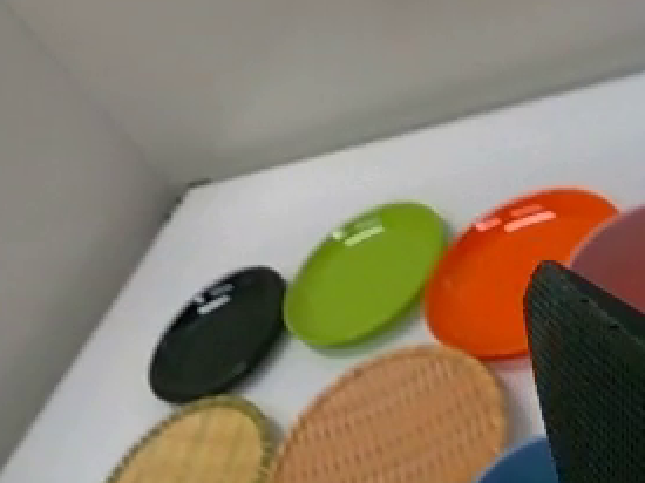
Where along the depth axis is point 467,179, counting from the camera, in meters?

0.781 m

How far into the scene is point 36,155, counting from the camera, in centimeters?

104.1 cm

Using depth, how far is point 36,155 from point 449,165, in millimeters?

495 mm

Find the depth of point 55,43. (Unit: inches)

41.5 in

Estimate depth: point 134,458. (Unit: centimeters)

74.8 cm

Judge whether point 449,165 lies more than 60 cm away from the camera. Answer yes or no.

yes

